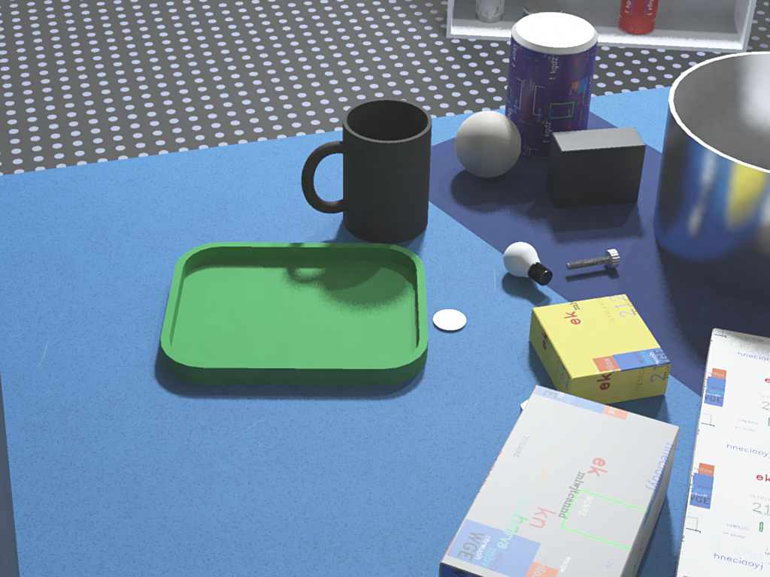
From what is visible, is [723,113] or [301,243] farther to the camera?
[723,113]

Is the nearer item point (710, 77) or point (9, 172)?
point (710, 77)

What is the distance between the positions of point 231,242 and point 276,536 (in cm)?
29.9

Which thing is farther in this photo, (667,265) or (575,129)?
(575,129)

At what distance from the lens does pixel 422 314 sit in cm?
97.8

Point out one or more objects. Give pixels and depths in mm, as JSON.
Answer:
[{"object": "box", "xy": [599, 350], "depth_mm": 925}, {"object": "bolt", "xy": [607, 259], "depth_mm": 1047}]

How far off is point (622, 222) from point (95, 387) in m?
0.451

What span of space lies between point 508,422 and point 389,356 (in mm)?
104

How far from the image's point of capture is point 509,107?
117.4cm

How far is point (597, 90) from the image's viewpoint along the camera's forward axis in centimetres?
273.3

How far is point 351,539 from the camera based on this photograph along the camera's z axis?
0.822 meters

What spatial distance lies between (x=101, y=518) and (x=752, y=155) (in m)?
0.645

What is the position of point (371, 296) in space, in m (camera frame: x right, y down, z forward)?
(-0.011, 0.006, 1.015)

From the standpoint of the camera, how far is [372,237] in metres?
1.073

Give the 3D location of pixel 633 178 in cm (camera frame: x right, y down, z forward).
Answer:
(20.7, -9.2, 111.3)

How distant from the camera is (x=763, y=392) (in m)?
0.903

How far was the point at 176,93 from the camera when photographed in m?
2.696

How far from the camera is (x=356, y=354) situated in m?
0.959
